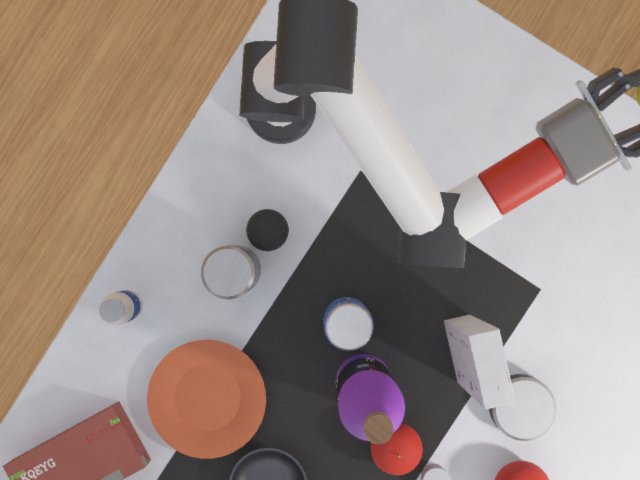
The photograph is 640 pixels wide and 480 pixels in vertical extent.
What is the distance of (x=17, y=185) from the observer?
6.582 feet

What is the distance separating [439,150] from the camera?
1178 mm

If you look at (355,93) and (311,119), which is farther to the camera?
(311,119)

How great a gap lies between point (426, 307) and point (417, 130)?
9.51 inches

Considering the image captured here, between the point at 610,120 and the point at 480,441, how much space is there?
47.2 cm

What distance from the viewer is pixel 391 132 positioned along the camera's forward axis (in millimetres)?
839

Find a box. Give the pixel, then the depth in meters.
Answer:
[85,451], 1.135 meters

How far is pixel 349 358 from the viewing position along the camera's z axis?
3.839 ft

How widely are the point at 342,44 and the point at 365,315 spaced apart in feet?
1.335

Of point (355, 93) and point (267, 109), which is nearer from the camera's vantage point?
point (355, 93)

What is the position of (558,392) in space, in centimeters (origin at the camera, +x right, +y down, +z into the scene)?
(32.5, 20.8, 117.6)

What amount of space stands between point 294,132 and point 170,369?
14.14 inches

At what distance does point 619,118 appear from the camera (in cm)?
117.8

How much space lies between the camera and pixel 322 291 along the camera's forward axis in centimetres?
117.6

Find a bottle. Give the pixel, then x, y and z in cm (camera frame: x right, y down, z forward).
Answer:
(369, 399), at (5.4, 17.4, 94.5)

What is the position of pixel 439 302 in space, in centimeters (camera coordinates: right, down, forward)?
(16.3, 8.5, 117.6)

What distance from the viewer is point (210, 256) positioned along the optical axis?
1055mm

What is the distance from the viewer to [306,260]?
117.7cm

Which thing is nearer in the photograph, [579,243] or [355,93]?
[355,93]
